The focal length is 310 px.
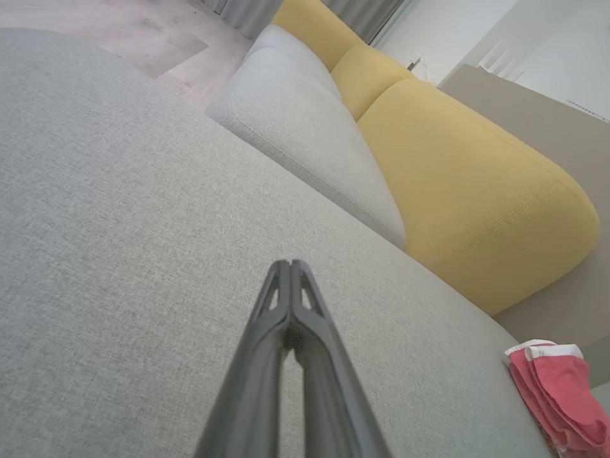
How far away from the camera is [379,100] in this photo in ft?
5.146

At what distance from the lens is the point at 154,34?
159.5 cm

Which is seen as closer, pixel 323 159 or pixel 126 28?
pixel 323 159

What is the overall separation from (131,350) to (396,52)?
9.778ft

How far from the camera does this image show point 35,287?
0.489 feet

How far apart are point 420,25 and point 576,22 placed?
1.142 m

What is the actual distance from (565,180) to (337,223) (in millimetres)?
588

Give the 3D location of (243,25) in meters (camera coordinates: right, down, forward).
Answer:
(-0.635, -2.109, 3.232)

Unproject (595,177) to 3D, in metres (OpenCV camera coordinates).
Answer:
(0.816, -0.146, 0.892)

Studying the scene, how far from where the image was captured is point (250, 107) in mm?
655

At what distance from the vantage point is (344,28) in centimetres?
258.8

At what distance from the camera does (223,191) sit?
307 mm

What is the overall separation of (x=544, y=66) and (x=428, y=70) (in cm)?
60.7

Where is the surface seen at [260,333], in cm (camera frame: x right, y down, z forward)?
(-1.0, 2.4, 7.2)

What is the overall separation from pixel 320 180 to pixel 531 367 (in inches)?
18.98

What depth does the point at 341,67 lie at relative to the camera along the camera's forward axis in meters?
2.437

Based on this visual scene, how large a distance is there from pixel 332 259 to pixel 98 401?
0.251m

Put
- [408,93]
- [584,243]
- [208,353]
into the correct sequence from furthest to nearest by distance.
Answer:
[408,93]
[584,243]
[208,353]

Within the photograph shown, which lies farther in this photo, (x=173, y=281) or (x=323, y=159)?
(x=323, y=159)

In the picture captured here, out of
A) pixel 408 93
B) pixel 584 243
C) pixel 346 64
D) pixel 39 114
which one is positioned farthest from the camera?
pixel 346 64

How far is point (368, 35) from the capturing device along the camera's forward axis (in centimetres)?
332.6

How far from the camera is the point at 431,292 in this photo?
486 millimetres

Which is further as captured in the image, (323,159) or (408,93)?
(408,93)
